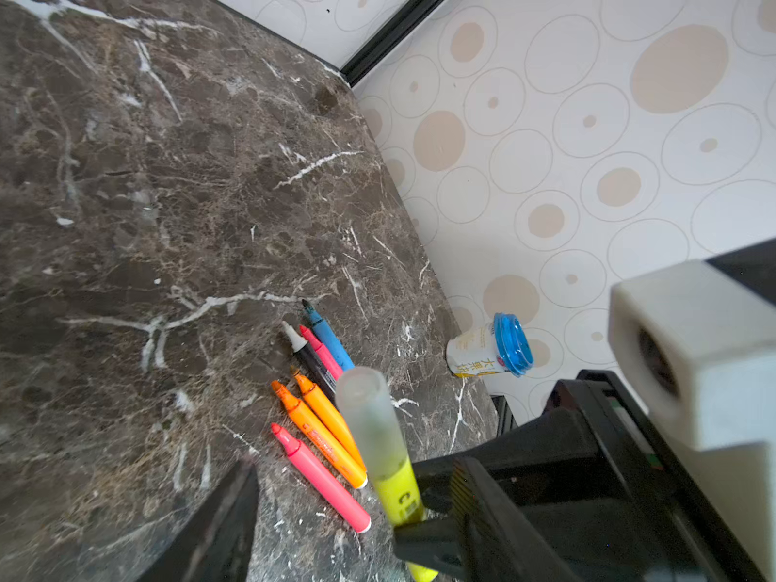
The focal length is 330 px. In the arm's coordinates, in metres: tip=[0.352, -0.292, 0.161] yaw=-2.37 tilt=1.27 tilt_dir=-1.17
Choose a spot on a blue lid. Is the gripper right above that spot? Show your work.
Blue lid: at (512, 346)
Going straight down, the gripper lands at: (146, 508)
Error right in the picture ≈ 0.397 m
Error up in the picture ≈ 0.206 m
Picture right, in the arm's axes = (cos(yaw), sin(yaw)) = (cos(-2.37), sin(-2.37)) = (-0.717, -0.697)
Picture up, in the arm's axes = (-sin(yaw), cos(yaw)) = (0.697, -0.717)
Move = error right * picture right + error up * picture up = 0.397 * (-0.717, -0.697) + 0.206 * (0.697, -0.717) = (-0.141, -0.424) m
Target = tip + move = (0.352, -0.292) + (-0.141, -0.424) = (0.211, -0.716) m
Length of the move = sqrt((-0.141)^2 + (-0.424)^2) = 0.447 m
Lined up (within 0.02 m)? 0.447 >= 0.02, so no
